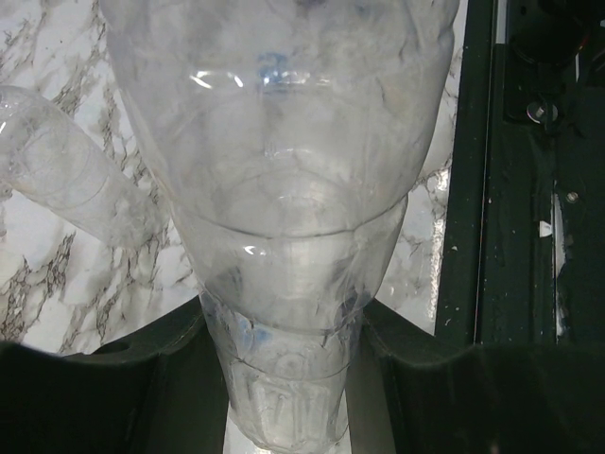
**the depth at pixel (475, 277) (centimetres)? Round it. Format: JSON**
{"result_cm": 34}

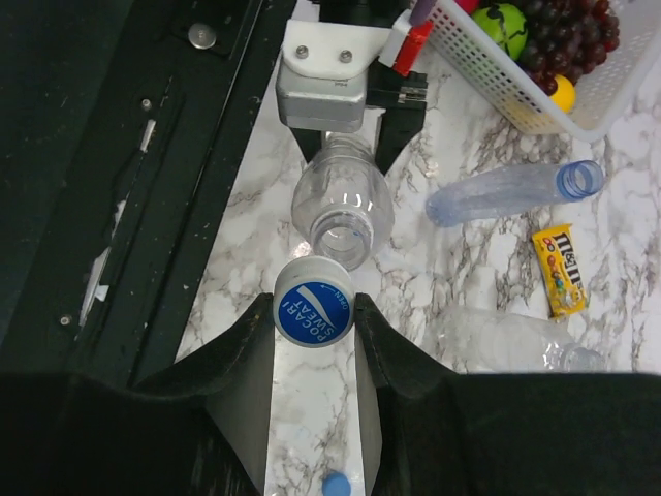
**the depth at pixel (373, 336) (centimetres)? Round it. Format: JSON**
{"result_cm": 10}

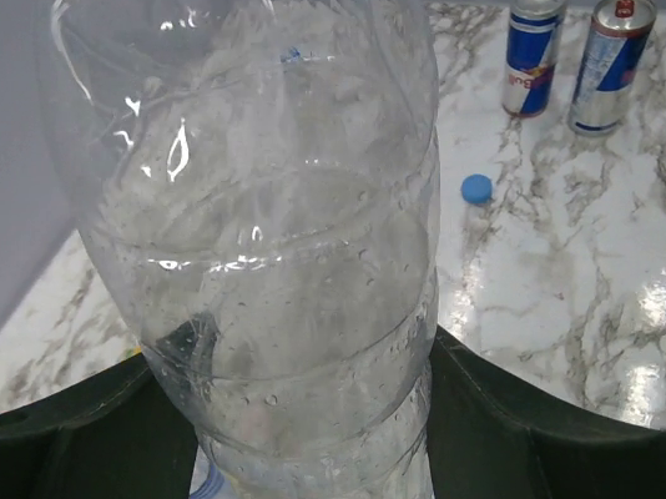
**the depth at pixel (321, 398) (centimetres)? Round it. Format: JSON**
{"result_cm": 7}

